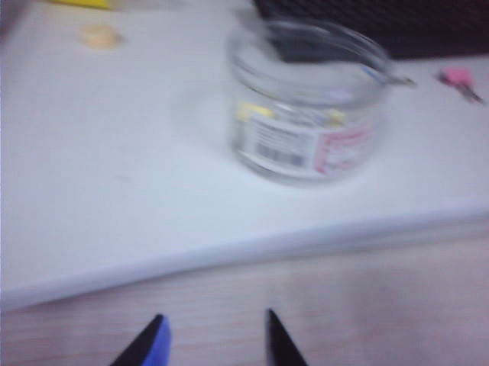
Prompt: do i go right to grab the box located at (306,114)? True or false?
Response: true

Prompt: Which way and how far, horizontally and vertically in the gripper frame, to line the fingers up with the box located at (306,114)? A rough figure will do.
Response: 0.04 m right; 0.02 m up

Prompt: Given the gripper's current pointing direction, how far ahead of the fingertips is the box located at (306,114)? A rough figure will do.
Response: 0.12 m

